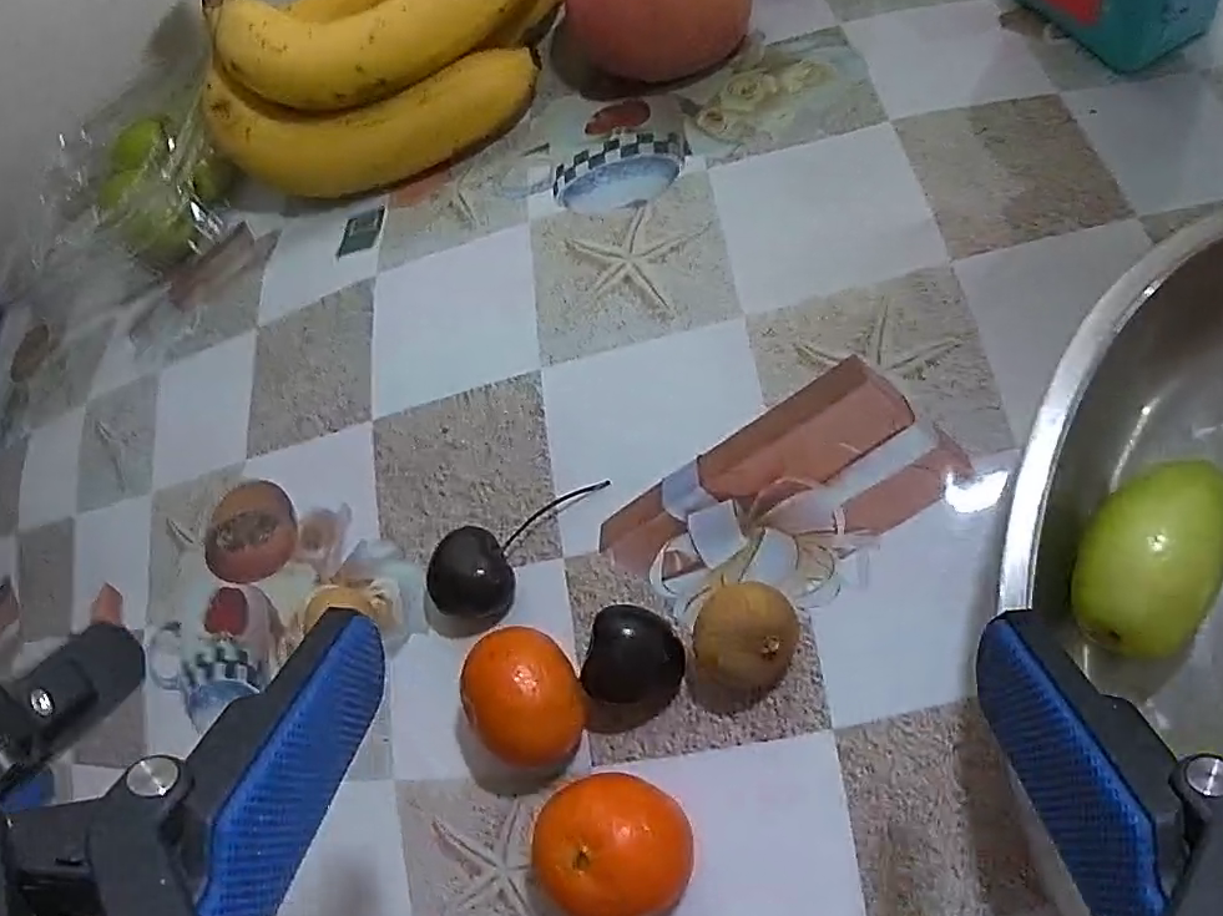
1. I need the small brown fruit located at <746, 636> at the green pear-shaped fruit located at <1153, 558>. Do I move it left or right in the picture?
Right
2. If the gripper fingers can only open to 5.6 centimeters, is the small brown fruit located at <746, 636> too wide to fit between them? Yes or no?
No
